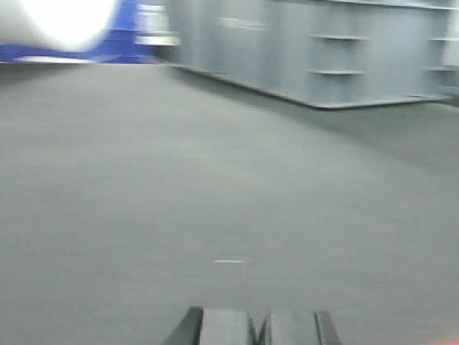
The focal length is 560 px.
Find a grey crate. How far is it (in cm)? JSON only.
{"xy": [331, 43], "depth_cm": 96.7}
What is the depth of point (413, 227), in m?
0.526
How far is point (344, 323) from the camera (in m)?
0.361
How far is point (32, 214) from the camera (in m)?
0.481
